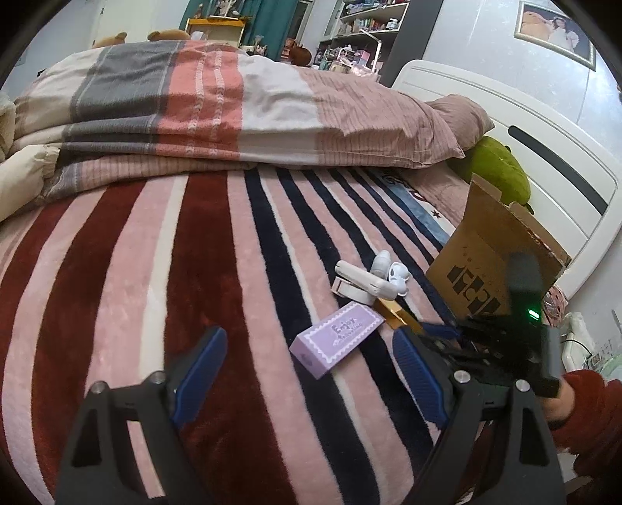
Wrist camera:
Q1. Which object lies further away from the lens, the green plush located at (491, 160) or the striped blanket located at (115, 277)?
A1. green plush

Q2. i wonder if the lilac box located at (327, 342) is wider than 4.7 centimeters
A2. no

